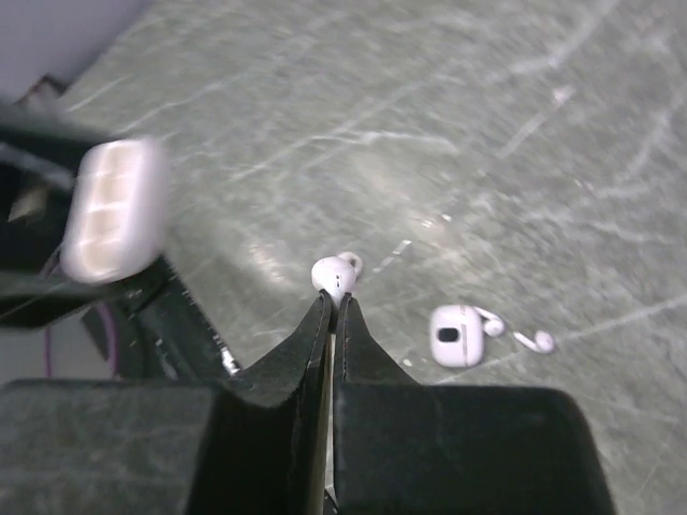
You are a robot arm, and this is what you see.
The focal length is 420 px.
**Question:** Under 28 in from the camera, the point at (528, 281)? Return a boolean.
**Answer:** True

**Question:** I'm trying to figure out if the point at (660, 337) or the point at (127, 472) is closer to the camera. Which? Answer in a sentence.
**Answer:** The point at (127, 472) is nearer.

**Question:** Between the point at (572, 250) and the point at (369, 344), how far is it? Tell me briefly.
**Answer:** Best guess: 13.2 in.

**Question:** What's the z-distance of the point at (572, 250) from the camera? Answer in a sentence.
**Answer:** The camera is 14.7 in from the point at (572, 250).

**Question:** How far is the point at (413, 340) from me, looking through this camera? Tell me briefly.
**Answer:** 15.5 in or so.

